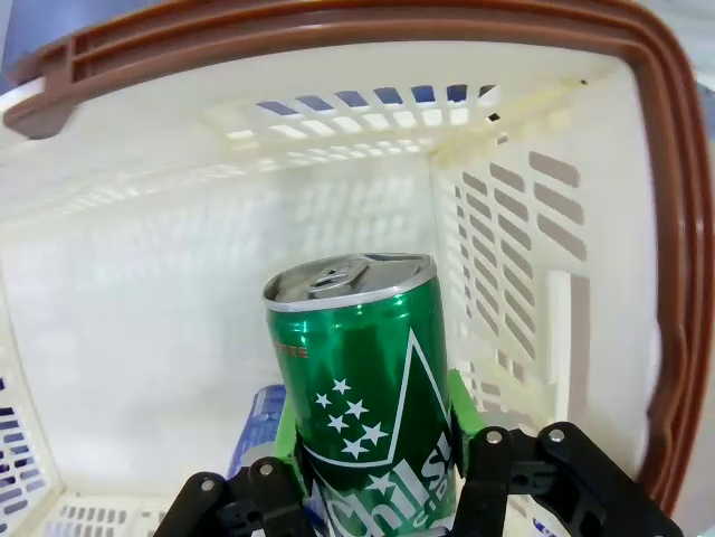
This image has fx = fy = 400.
Is it more than 60 mm from the camera to the green can near [358, 382]? Answer yes or no.
Answer: Yes
What distance is the surface at [77, 410] from the camera at? (in millimeters)
Answer: Estimated at 259 mm.
Tell me the distance between the camera and the surface at [191, 207]. (in millimeters)
Answer: Its depth is about 243 mm.
Determine the distance from the surface at [72, 418] to the green can near [358, 382]. (in millimeters)
Answer: About 301 mm.
If I'm looking through this camera, how far away is the surface at [373, 118]? (in millimeters)
Answer: Roughly 141 mm.
Depth reading at the surface at [396, 352]? (in millimeters)
Answer: I'd say 99 mm.
What's the camera's distance to the surface at [257, 516]? (in millimeters)
Answer: About 93 mm from the camera.
